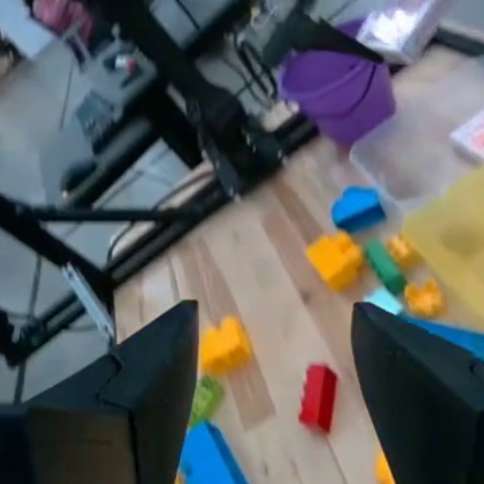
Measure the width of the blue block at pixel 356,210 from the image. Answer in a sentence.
The width across the blue block at pixel 356,210 works out to 61 mm.

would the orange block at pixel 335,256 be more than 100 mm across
nope

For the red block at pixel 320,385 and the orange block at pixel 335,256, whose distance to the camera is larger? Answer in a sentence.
When the red block at pixel 320,385 and the orange block at pixel 335,256 are compared by camera distance, the farther is the orange block.

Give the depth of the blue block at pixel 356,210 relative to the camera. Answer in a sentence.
Looking through the camera, the blue block at pixel 356,210 is about 563 mm away.

